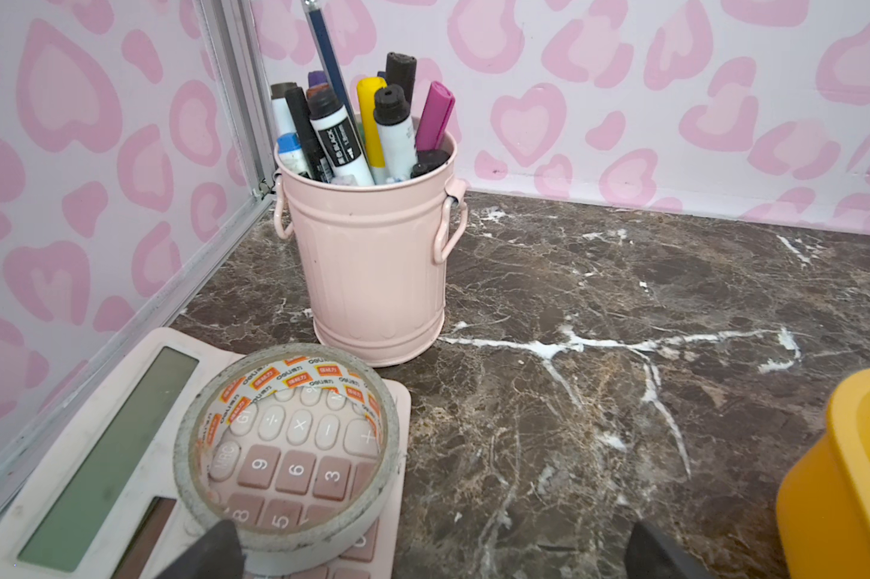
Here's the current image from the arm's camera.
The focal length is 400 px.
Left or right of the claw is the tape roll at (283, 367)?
left
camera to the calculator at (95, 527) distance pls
158 millimeters
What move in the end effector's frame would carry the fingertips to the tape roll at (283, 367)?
left 74 millimeters / down 26 millimeters / forward 105 millimeters
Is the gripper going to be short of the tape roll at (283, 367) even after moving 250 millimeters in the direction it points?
no
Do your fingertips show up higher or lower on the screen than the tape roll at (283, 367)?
lower
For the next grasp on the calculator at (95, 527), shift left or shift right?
left
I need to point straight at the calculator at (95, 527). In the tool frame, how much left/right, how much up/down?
left 132 millimeters / down 54 millimeters
